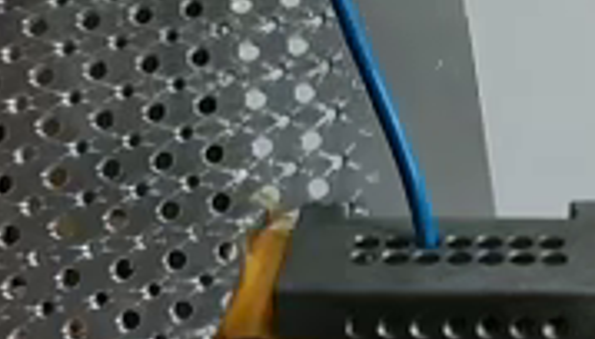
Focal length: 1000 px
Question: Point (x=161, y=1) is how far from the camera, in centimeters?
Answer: It's about 41.4 centimeters away.

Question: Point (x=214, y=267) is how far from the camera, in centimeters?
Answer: It's about 41.0 centimeters away.

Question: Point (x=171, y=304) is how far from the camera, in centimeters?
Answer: It's about 40.9 centimeters away.

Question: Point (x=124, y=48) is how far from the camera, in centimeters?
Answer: It's about 41.4 centimeters away.

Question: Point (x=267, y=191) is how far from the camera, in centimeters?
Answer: It's about 41.2 centimeters away.

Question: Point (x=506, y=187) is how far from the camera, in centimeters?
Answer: It's about 41.9 centimeters away.

